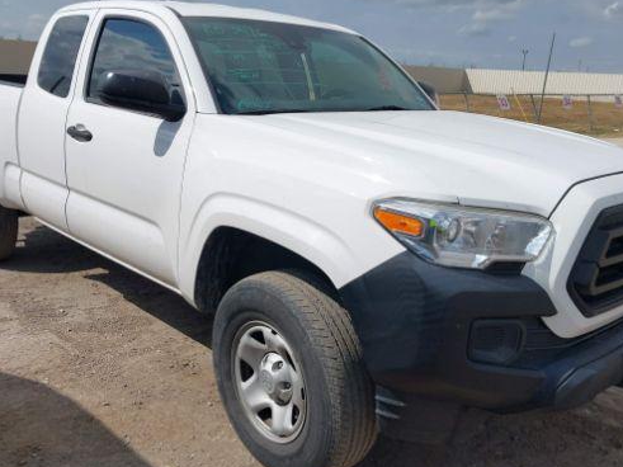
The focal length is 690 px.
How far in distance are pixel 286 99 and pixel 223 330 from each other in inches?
47.4

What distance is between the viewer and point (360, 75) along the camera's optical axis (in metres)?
4.03

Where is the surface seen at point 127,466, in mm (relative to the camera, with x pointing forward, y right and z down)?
(2833, -760, 962)

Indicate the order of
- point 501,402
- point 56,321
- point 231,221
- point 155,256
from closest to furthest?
point 501,402
point 231,221
point 155,256
point 56,321

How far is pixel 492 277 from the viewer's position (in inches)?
87.5

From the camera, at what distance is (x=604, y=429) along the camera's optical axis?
330 cm

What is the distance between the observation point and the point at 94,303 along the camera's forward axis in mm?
4636

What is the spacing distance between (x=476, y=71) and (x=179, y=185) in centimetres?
6430

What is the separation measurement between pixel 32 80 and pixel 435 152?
120 inches

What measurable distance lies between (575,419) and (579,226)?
148cm

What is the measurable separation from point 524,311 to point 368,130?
108cm

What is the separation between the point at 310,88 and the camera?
3.61 metres

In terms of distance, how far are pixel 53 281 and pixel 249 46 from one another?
2532 millimetres

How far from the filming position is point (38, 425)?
3096mm

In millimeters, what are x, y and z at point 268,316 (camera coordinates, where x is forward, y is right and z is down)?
(2637, -165, 318)

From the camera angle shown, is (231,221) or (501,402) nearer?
(501,402)

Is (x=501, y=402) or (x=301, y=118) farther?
(x=301, y=118)

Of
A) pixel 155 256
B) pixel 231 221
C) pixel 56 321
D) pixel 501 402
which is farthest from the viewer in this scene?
pixel 56 321

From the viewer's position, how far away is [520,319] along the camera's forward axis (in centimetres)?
224

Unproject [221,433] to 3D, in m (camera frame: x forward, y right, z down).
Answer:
(3.13, -0.41, 0.91)

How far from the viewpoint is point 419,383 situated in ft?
7.35

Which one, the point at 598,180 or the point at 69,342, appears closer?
the point at 598,180

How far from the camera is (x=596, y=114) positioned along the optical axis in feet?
101
